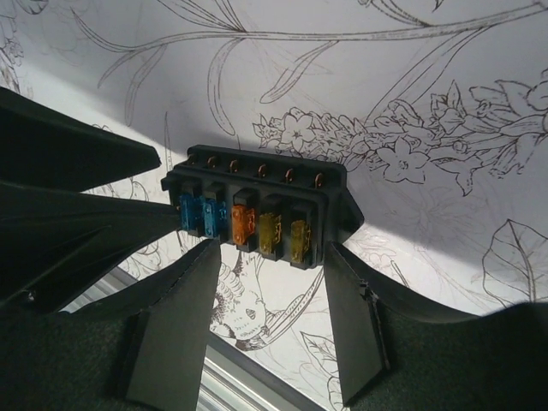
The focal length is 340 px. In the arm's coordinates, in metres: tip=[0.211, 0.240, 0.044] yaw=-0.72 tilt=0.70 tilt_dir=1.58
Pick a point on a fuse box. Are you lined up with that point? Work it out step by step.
Fuse box: at (275, 205)
Where the gripper would land, going straight down: (271, 242)
Gap right in the picture ≈ 0.001 m
Gap up in the picture ≈ 0.017 m
Picture right, in the arm's axes = (cos(yaw), sin(yaw)) = (cos(-0.72), sin(-0.72)) = (0.752, -0.659)
Picture up, in the arm's axes = (-sin(yaw), cos(yaw)) = (0.659, 0.752)
Move = gap right × picture right + gap up × picture up = 0.001 × (0.752, -0.659) + 0.017 × (0.659, 0.752) = (0.012, 0.012) m
Goal = tip + move = (0.211, 0.240) + (0.012, 0.012) = (0.223, 0.252) m
Length of the move = √(0.012² + 0.012²) = 0.017 m
Lined up (within 0.02 m)? 0.017 < 0.02, so yes
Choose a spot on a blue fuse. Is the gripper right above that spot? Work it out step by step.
Blue fuse: at (191, 205)
Where the gripper would land, going straight down: (271, 242)
Gap right in the picture ≈ -0.048 m
Gap up in the picture ≈ 0.008 m
Picture right, in the arm's axes = (cos(yaw), sin(yaw)) = (cos(-0.72), sin(-0.72)) = (0.752, -0.659)
Picture up, in the arm's axes = (-sin(yaw), cos(yaw)) = (0.659, 0.752)
Move = gap right × picture right + gap up × picture up = -0.048 × (0.752, -0.659) + 0.008 × (0.659, 0.752) = (-0.031, 0.038) m
Goal = tip + move = (0.211, 0.240) + (-0.031, 0.038) = (0.180, 0.278) m
Length of the move = √((-0.031)² + 0.038²) = 0.049 m
Lined up (within 0.02 m)? 0.049 ≥ 0.02, so no
